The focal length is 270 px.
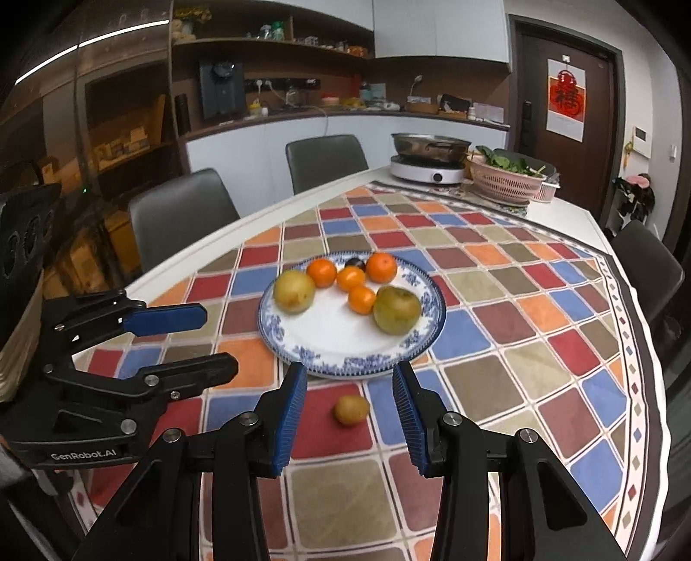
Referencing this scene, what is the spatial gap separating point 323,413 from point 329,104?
187.8 cm

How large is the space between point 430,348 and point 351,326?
3.43 inches

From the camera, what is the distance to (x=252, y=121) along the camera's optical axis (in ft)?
3.013

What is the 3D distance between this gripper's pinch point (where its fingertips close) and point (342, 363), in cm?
11.5

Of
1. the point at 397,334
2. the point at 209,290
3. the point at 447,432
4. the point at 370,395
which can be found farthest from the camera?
the point at 209,290

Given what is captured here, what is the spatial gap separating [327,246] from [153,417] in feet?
1.266

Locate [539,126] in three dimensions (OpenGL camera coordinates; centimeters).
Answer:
(150.3, 135.4, -137.1)

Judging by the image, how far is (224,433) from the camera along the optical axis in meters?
0.067

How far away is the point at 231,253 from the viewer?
0.442 meters

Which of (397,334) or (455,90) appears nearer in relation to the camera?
(397,334)

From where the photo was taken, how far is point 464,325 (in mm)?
285

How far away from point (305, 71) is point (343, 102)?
15.98 inches

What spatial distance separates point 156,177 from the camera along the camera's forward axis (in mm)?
999

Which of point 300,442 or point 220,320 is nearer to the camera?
point 300,442

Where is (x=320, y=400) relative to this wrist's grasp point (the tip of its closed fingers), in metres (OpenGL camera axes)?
(-0.027, -0.054, -0.093)

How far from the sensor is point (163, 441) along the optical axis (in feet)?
0.190

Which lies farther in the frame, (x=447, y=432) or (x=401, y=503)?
(x=401, y=503)

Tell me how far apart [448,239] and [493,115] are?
5.943 ft

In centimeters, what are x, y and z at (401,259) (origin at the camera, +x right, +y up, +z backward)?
(7.4, 5.4, -37.0)

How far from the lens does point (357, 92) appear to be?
5.988 ft

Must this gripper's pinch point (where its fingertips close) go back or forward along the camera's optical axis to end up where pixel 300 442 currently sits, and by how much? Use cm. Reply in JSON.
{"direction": "forward", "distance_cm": 6.1}

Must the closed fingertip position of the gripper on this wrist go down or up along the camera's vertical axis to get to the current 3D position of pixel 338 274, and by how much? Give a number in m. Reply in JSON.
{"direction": "up", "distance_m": 0.065}

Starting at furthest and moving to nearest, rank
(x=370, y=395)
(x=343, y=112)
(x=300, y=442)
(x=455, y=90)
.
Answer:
(x=455, y=90) > (x=343, y=112) > (x=370, y=395) > (x=300, y=442)

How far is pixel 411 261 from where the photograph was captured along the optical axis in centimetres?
39.3

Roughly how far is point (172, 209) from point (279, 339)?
764mm

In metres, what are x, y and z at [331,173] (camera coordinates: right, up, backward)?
(-0.070, 0.467, -0.928)

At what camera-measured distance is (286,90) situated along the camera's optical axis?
1.301 m
